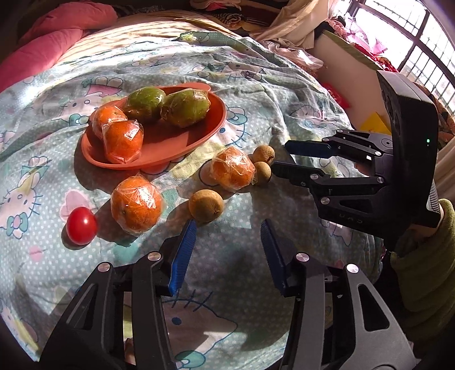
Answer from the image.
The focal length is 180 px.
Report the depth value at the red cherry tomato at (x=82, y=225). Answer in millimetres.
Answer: 93mm
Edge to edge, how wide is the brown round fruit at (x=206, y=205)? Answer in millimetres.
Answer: 27mm
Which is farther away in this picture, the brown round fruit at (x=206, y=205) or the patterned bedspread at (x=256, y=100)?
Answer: the patterned bedspread
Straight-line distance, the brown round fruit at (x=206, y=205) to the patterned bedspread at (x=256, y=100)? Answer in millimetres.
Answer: 167mm
